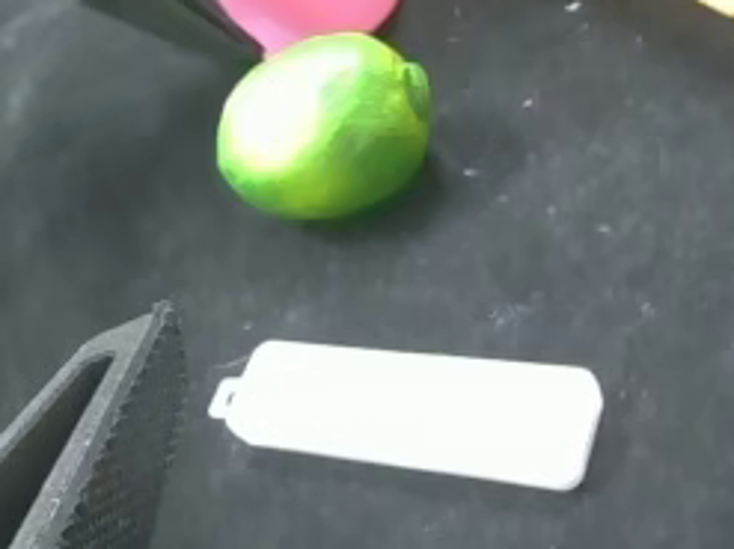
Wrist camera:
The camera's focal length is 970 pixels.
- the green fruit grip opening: 0.075 metres
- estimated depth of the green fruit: 0.333 metres
